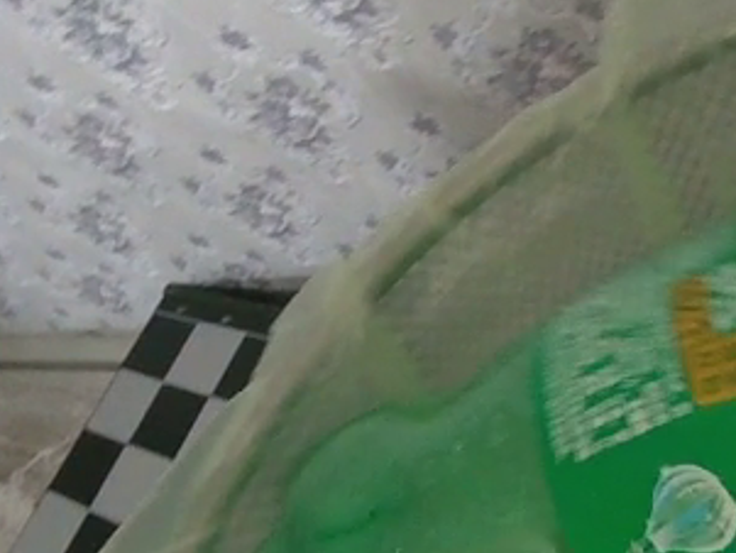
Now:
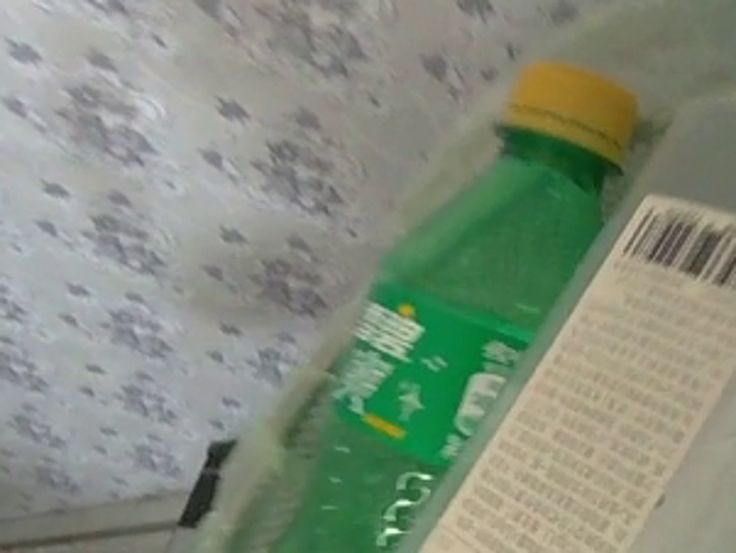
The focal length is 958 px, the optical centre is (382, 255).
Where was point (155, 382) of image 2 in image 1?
[115, 206]
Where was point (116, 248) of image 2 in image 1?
[90, 34]
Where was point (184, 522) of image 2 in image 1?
[130, 366]
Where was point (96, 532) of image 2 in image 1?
[29, 362]
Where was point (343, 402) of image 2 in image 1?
moved
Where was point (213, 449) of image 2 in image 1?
[172, 290]
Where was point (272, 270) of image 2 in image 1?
[274, 89]
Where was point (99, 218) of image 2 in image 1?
out of view
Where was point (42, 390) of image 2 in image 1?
out of view
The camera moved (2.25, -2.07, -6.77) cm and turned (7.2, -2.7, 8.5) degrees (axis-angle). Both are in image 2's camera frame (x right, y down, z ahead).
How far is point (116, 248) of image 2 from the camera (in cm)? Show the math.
In image 1: (90, 34)
Lens distortion: small
Corrected for the turn = (90, 34) rotated by (-7.2, 2.7, -8.5) degrees = (124, 200)
Disparity in y = 200 - 248 = -48 px
Pixels from centre = 200 - 255 = -55 px
Depth = (focal length * move down - pixels from centre * move ahead) / disparity = (958 * (-2.07) - (-55) * (-6.77)) / (-48) = (-1983.06 - 372.35) / (-48) = -2355.41 / (-48) = 49.1 cm
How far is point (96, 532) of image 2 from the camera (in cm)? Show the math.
In image 1: (29, 362)
Lens distortion: small
Corrected for the turn = (29, 362) rotated by (-7.2, 2.7, -8.5) degrees = (100, 532)
Disparity in x = 100 - 96 = 4 px, too small to triangulate
Estimated depth ≈ 74.7 cm
